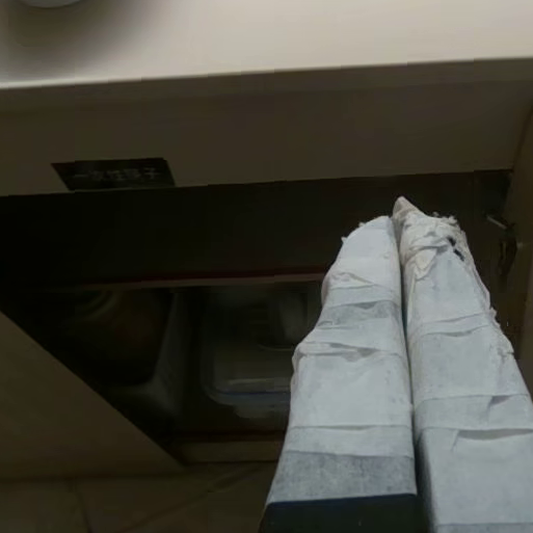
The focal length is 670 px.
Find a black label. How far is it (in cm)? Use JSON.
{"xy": [112, 174], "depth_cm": 38.3}
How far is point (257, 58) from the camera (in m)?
0.306
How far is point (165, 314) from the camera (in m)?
0.883
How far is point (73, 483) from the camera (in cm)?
108.8
